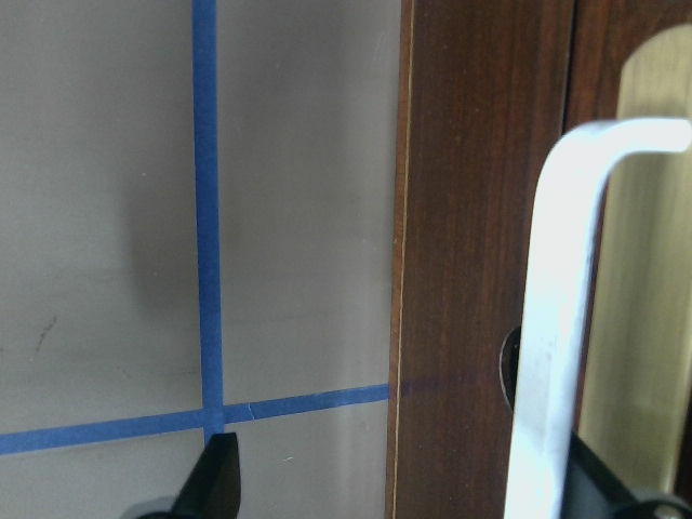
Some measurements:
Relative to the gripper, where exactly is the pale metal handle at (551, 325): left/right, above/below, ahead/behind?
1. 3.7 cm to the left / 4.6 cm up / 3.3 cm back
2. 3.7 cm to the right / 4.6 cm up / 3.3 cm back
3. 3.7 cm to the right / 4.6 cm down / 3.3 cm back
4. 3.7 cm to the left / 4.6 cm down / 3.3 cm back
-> 2. 3.7 cm to the right / 4.6 cm up / 3.3 cm back
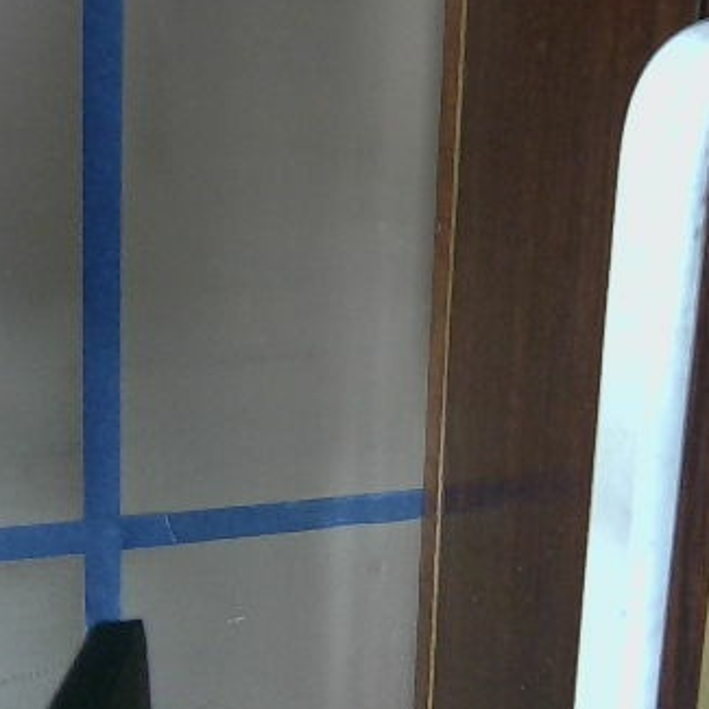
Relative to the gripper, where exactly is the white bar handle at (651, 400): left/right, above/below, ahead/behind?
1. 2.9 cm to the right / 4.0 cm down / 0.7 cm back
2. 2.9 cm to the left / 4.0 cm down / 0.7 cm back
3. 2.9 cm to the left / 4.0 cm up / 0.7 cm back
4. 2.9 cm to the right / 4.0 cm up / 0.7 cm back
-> 4. 2.9 cm to the right / 4.0 cm up / 0.7 cm back
